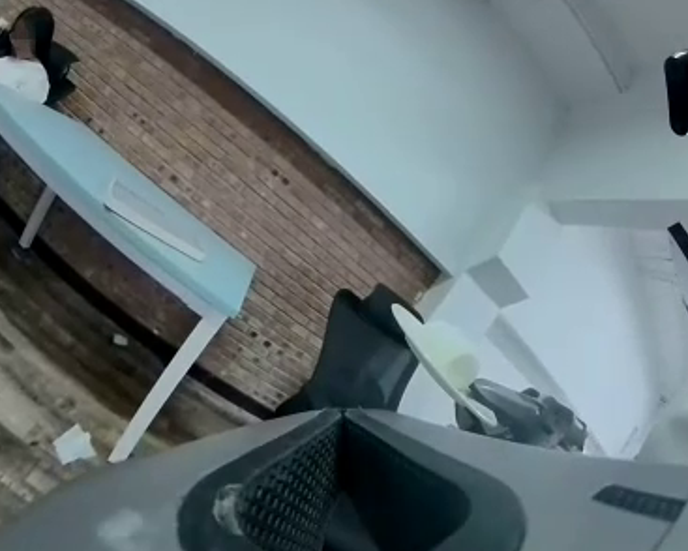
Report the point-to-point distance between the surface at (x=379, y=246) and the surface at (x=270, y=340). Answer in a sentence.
From the surface at (x=379, y=246) to the surface at (x=270, y=340) it is 2.7 ft.

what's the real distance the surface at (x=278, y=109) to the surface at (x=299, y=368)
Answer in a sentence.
Taking depth into account, the surface at (x=278, y=109) and the surface at (x=299, y=368) are 4.7 ft apart.

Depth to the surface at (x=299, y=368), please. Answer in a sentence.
From the look of it, the surface at (x=299, y=368) is 5.4 ft from the camera.

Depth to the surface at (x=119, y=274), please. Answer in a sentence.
The distance between the lens and the surface at (x=119, y=274) is 4.2 ft.

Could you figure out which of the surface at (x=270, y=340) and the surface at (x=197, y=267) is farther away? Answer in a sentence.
Between the surface at (x=197, y=267) and the surface at (x=270, y=340), the one that lies farther from the camera is the surface at (x=270, y=340).

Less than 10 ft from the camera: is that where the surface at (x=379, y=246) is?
Yes.

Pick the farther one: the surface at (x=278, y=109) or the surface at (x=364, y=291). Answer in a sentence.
Of the surface at (x=278, y=109) and the surface at (x=364, y=291), the camera is farther from the surface at (x=364, y=291).

